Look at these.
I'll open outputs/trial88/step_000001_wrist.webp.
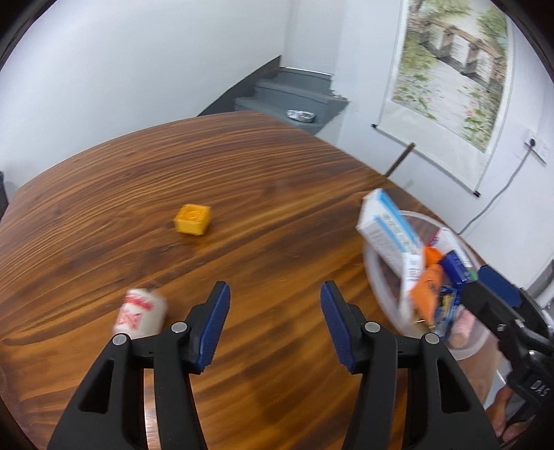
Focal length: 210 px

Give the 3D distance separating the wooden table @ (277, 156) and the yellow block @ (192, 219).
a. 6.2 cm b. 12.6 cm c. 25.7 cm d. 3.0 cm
c
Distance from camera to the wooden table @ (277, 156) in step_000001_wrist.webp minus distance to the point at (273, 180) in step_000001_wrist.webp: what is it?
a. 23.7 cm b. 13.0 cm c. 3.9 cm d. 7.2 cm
d
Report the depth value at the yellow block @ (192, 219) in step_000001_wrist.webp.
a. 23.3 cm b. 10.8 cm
a
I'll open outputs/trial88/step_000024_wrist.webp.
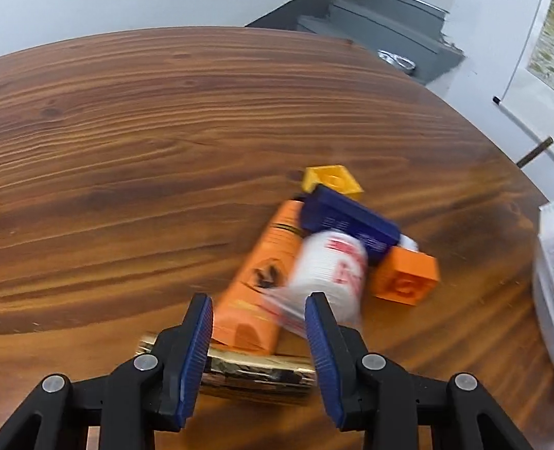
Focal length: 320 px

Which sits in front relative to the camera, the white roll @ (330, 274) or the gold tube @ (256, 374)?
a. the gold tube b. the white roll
a
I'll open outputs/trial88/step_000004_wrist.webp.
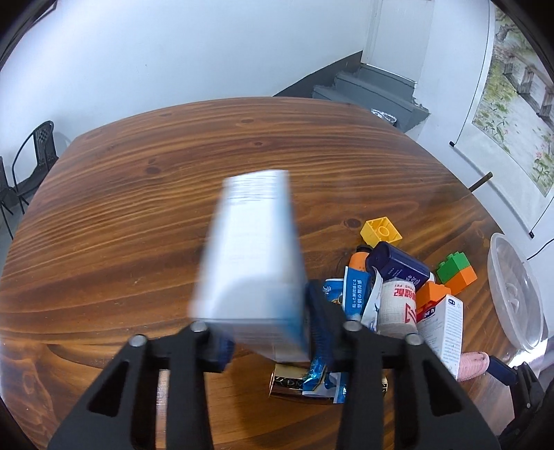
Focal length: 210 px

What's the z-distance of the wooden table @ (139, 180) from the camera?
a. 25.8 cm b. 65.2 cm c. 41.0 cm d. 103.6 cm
a
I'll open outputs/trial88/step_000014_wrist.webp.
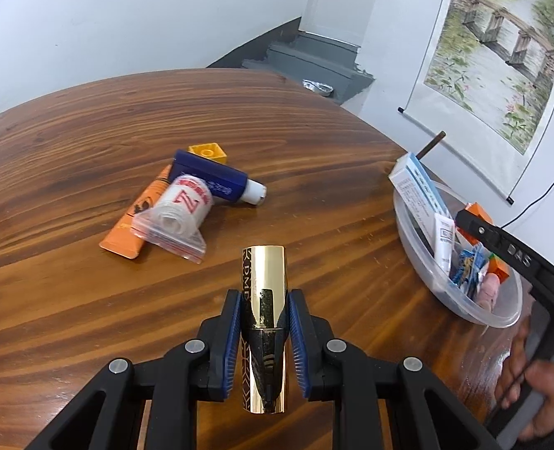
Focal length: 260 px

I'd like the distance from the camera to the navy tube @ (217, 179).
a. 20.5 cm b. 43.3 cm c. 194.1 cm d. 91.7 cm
a
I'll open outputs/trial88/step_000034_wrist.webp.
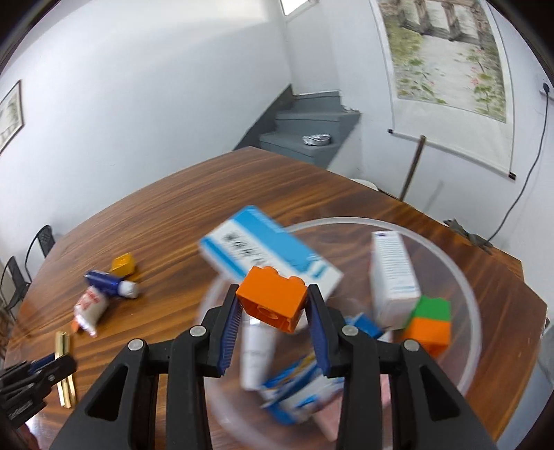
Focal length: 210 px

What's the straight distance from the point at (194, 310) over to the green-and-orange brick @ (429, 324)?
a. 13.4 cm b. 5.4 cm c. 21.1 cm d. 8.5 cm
c
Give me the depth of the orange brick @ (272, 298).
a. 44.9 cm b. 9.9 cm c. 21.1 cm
b
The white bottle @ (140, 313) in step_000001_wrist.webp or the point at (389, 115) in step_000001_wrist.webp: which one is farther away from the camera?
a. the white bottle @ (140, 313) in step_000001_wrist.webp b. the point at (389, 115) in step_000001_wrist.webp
b
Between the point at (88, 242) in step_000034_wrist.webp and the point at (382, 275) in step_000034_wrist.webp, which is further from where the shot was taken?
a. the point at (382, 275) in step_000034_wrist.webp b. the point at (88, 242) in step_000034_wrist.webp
b
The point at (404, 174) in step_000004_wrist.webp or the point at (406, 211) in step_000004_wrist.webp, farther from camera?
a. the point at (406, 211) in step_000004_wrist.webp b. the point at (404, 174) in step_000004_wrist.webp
b
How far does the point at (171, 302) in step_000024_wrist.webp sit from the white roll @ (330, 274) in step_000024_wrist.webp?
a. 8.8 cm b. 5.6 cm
a
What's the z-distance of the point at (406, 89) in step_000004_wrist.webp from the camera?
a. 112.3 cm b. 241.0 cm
a
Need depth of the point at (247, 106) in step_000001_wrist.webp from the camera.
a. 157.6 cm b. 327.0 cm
a
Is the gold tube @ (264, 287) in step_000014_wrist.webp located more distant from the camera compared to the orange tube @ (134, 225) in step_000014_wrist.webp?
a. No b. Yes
a
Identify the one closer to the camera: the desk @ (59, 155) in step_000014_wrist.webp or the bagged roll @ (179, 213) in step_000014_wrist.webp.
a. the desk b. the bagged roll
b
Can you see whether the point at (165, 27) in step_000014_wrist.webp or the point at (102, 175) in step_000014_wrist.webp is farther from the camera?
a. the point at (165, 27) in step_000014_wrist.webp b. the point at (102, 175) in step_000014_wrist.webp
a
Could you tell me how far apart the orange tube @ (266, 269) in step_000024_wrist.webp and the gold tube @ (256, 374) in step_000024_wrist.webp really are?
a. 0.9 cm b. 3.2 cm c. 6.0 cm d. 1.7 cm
c
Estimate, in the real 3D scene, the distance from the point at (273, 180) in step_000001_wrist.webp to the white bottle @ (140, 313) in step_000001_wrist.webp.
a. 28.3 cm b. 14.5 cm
a
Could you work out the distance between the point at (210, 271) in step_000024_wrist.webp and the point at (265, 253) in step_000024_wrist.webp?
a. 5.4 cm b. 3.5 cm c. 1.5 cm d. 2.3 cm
b
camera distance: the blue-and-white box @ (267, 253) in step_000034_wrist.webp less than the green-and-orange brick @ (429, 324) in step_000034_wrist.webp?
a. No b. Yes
a
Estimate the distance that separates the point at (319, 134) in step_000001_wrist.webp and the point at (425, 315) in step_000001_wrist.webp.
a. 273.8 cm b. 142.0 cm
b
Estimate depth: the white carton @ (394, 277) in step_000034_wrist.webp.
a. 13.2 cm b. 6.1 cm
a
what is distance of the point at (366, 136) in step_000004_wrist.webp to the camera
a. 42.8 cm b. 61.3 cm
a
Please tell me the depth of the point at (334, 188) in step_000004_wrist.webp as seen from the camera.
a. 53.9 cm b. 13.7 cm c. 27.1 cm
c
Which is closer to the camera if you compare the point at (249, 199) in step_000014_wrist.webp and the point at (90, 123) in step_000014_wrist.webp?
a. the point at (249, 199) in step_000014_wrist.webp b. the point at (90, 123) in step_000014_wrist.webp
a
